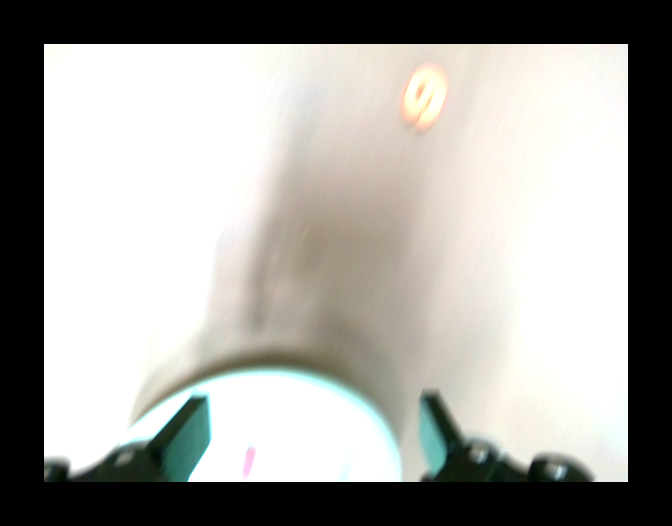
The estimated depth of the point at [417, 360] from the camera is 10.4 in.
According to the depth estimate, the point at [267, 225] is 8.7 in from the camera.
